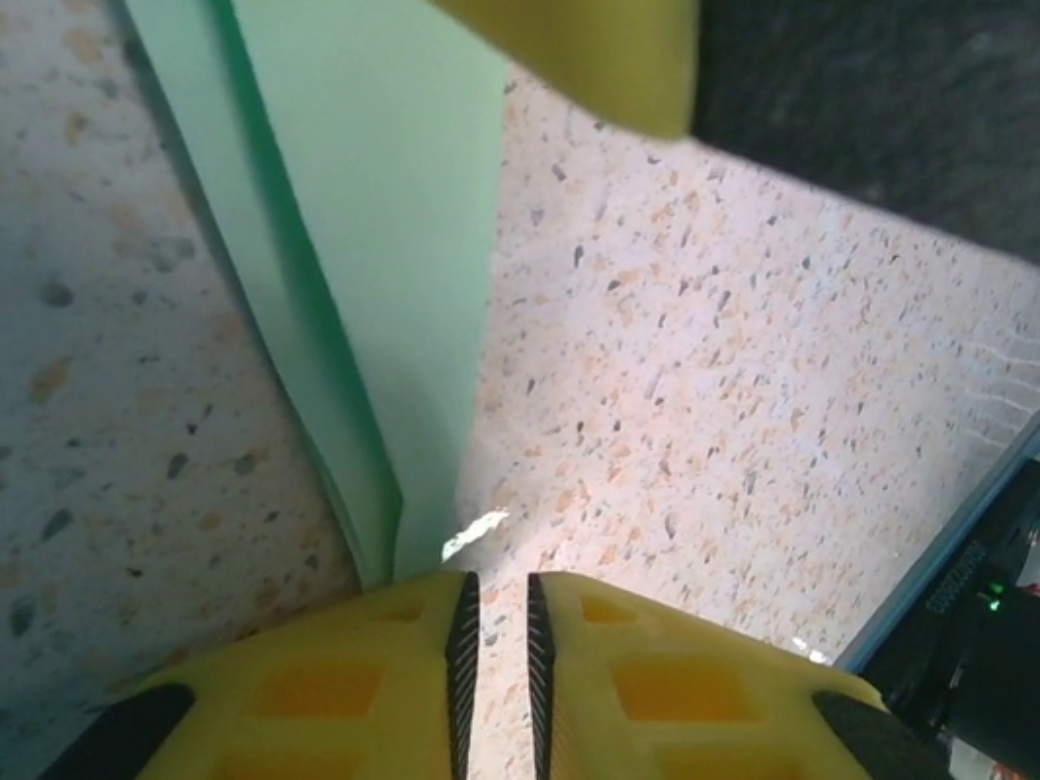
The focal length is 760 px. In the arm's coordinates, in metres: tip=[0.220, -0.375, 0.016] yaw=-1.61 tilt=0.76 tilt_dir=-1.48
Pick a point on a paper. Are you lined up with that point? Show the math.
Paper: at (287, 51)
Where the gripper would land, going straight down: (465, 581)
Gap right in the image ≈ -0.019 m
Gap up in the image ≈ 0.064 m
Image right, in the arm's axes = (cos(yaw), sin(yaw)) = (cos(-1.61), sin(-1.61)) = (-0.039, -0.999)
Image up, in the arm's axes = (-sin(yaw), cos(yaw)) = (0.999, -0.039)
Move = gap right × image right + gap up × image up = -0.019 × (-0.039, -0.999) + 0.064 × (0.999, -0.039) = (0.065, 0.016) m
Goal = tip + move = (0.220, -0.375) + (0.065, 0.016) = (0.285, -0.359) m
Distance to move = √(0.065² + 0.016²) = 0.067 m
Lined up (within 0.02 m)? 0.067 ≥ 0.02, so no
